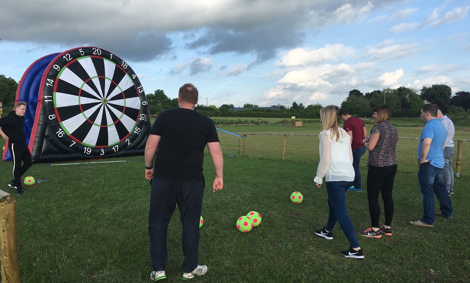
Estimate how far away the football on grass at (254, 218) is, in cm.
491.4
